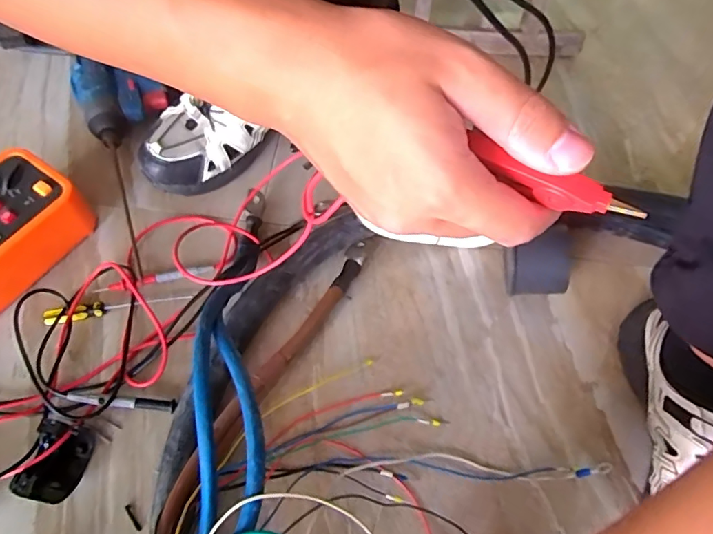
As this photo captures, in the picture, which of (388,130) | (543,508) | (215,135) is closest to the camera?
(388,130)

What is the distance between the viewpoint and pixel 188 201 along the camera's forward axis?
543 millimetres

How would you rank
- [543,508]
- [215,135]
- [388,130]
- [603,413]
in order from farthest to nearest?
[215,135] > [603,413] > [543,508] > [388,130]

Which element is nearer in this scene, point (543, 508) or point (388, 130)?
point (388, 130)

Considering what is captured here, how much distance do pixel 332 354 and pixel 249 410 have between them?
0.15 meters

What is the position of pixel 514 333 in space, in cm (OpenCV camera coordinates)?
(15.0, 6.3, 48.6)

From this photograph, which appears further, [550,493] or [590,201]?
[550,493]

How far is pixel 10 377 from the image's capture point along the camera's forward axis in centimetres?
44.0

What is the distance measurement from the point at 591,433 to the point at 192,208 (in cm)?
44.5

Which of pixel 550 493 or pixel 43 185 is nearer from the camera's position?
pixel 550 493

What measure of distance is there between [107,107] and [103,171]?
0.07m

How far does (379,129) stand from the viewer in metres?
0.19

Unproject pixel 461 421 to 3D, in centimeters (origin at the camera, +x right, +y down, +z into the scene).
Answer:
(9.1, 13.5, 44.3)

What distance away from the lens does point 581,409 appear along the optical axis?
457 mm

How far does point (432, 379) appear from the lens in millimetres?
459

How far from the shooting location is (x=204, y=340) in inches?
14.45

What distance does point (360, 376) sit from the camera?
457mm

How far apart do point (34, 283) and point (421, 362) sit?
38.6cm

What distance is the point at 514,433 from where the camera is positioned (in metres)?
0.44

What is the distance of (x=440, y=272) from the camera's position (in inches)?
20.27

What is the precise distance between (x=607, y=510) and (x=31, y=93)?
0.77m

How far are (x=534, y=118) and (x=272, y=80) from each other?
10.1 centimetres

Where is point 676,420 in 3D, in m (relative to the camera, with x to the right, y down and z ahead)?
(0.228, 0.110, 0.373)
